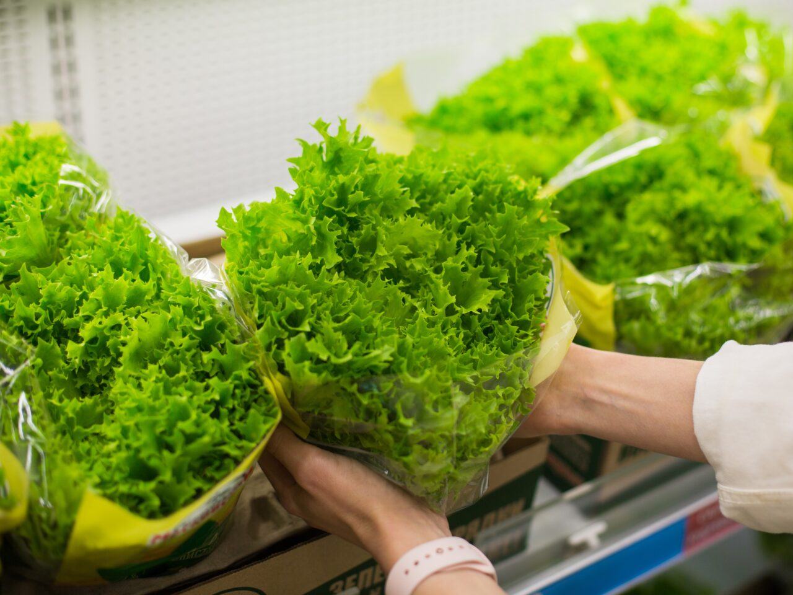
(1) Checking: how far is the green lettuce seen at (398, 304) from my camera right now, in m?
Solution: 0.703
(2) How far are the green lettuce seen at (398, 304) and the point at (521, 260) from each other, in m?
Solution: 0.106
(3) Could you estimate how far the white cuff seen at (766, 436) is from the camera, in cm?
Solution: 71.6
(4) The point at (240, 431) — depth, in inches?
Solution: 25.6
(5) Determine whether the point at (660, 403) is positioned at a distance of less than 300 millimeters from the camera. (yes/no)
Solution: no
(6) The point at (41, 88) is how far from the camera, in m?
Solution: 1.046
